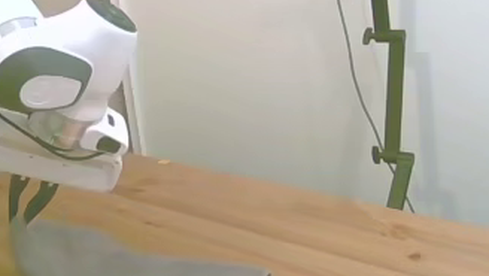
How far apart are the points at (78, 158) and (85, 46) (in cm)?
18.7
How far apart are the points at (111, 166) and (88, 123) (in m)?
0.09
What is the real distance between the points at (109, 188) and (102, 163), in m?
0.04
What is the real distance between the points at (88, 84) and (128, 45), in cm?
6.3
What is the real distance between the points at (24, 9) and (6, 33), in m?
0.05
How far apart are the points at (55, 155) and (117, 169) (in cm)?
8.1
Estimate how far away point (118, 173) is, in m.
0.77
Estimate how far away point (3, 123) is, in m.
0.71
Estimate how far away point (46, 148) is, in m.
0.72
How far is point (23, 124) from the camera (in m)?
0.72
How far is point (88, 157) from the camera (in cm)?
76.0
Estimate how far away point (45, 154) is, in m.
0.75
